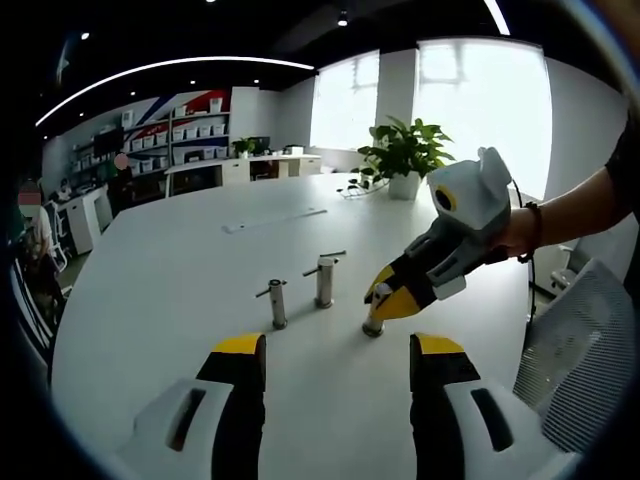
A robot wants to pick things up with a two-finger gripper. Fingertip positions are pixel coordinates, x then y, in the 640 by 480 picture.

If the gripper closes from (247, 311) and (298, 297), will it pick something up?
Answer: Yes

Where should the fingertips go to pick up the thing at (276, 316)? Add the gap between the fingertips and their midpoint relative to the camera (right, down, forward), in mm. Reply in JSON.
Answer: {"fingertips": [[251, 322], [297, 292]], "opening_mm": 68, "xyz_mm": [-62, 68, 215]}

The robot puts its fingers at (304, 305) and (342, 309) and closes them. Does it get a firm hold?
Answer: No

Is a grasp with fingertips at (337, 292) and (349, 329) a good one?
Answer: No

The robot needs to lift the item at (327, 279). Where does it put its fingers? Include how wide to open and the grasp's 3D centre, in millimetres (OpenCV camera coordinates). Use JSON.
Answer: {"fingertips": [[309, 278], [338, 288]], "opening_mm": 40, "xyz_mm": [-12, 48, 256]}

